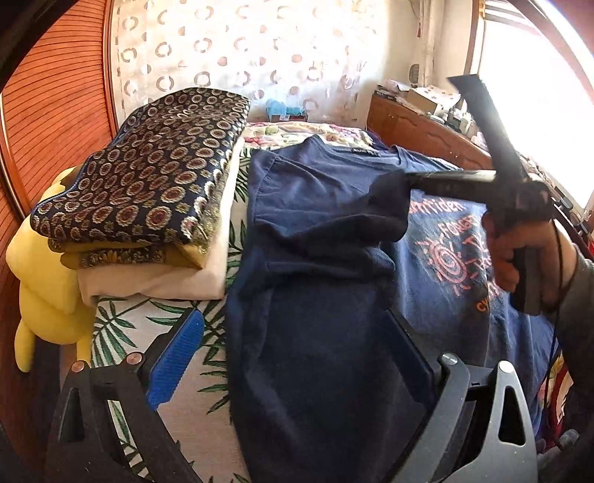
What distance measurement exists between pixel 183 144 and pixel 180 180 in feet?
0.185

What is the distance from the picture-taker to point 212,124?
19.2cm

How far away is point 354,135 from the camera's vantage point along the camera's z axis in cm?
122.0

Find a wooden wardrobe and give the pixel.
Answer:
[47, 112]

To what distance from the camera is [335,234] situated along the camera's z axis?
0.182m

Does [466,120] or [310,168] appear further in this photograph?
[466,120]

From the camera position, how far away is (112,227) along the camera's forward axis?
10.8 centimetres

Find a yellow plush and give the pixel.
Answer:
(39, 282)

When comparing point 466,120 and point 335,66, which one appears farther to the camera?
point 335,66

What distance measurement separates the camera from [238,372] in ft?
0.386

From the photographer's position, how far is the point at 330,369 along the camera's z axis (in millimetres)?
125

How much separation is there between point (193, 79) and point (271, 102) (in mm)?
696

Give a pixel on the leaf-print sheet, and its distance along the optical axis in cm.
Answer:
(121, 319), 13.2 cm

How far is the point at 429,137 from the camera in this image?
1.320m

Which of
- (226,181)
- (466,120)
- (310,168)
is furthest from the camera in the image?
(466,120)

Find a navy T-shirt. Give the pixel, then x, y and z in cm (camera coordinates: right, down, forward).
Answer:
(315, 298), at (1.7, 3.4, 16.0)

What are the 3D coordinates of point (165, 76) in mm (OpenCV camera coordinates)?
(-995, -1367, 1203)

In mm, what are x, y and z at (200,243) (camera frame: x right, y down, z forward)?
(-64, -5, 152)

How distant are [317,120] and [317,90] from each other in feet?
0.988

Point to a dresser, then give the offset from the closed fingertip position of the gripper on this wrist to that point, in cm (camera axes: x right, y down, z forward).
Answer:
(418, 126), offset (98.9, -99.9, 125.5)

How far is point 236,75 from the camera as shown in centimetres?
140.3
